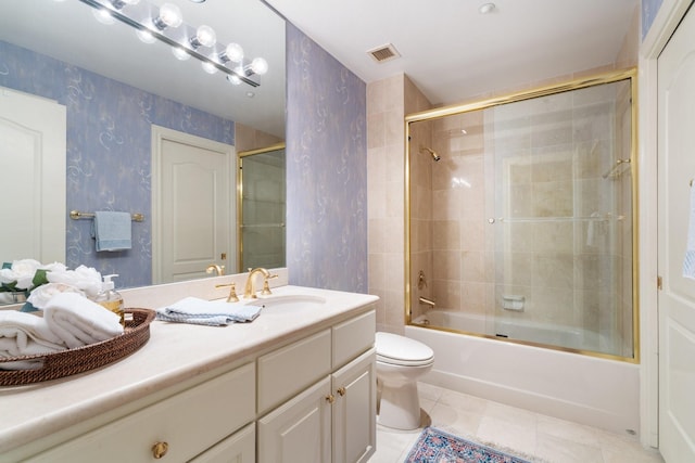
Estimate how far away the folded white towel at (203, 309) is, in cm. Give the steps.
Edges: (157, 309), (255, 318)
Real span ≈ 33.0 cm
Apparent span = √((255 − 157)² + (318 − 309)²) = 98 px
Focal length ≈ 310 px
Distance from the camera = focal length × real span / apparent span = 310 × 33.0 / 98 = 104.4 cm
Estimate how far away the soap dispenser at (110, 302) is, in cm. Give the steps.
Edges: (112, 273), (123, 326)
Real span ≈ 15.8 cm
Apparent span = √((123 − 112)² + (326 − 273)²) = 54 px
Distance from the camera = focal length × real span / apparent span = 310 × 15.8 / 54 = 90.7 cm
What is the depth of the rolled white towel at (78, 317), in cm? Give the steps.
Edges: (43, 318), (120, 318)
Real span ≈ 16.9 cm
Apparent span = 120 − 43 = 77 px
Distance from the camera = focal length × real span / apparent span = 310 × 16.9 / 77 = 68.0 cm
